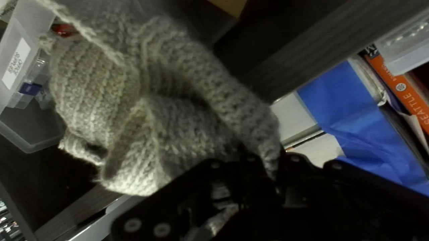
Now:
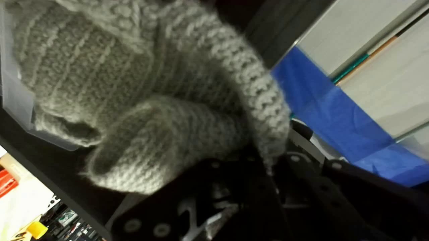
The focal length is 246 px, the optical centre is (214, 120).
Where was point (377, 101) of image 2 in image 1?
hidden
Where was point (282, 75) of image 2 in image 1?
hidden
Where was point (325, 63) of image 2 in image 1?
hidden
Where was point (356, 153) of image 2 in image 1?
hidden
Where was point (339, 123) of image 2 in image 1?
hidden
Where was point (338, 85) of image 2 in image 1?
hidden
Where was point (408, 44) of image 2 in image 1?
hidden
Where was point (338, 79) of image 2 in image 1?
hidden
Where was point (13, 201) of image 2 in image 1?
out of view
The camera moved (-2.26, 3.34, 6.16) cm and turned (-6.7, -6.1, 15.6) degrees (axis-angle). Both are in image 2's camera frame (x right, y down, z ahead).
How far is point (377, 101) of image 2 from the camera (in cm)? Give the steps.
In image 1: hidden, so can't triangulate
Estimated depth ≈ 20.3 cm
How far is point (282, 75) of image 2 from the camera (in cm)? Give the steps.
In image 1: hidden, so can't triangulate
Estimated depth ≈ 22.3 cm
